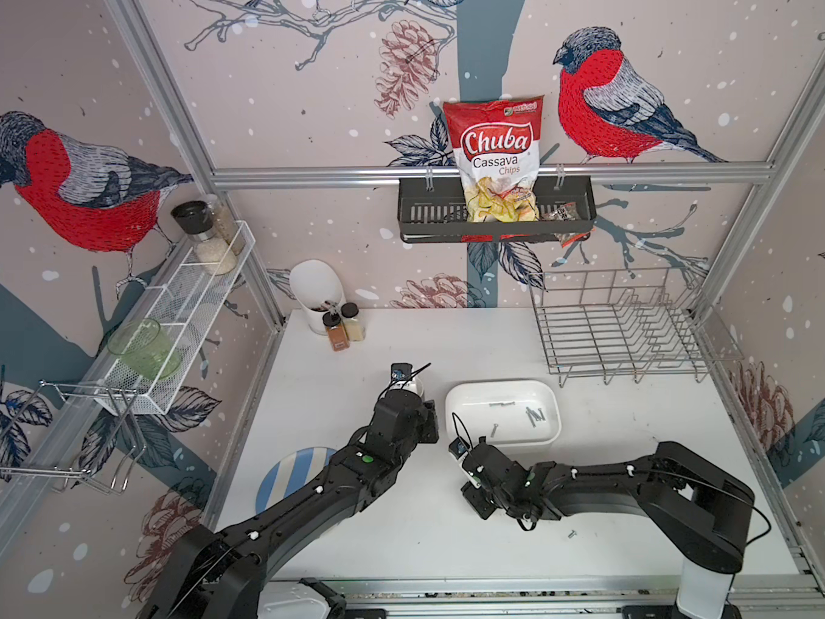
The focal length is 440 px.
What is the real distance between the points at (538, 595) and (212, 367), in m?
0.834
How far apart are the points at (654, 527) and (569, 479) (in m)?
0.141
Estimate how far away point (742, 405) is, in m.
1.094
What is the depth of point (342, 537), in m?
0.858
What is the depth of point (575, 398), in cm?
105.8
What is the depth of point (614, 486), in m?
0.547
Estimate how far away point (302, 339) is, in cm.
118.7
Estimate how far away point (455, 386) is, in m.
1.007
